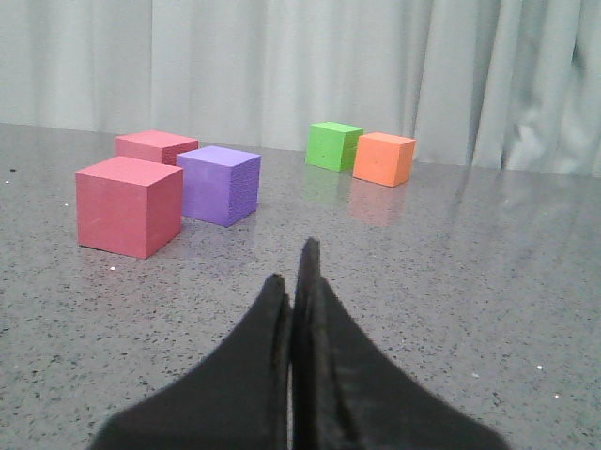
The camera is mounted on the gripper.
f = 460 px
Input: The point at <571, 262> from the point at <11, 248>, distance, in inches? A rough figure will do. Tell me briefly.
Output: About 19 in.
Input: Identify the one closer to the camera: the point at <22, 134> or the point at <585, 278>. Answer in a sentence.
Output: The point at <585, 278> is nearer the lens.
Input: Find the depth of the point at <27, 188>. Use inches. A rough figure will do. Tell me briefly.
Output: Maybe 19 in.
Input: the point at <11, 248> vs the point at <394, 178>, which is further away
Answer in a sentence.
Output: The more distant is the point at <394, 178>.
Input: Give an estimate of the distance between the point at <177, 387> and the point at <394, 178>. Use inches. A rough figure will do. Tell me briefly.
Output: Around 23 in.
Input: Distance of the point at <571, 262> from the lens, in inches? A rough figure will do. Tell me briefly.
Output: Roughly 17 in.
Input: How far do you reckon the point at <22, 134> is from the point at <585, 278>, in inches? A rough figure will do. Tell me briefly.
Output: 29 in or so.
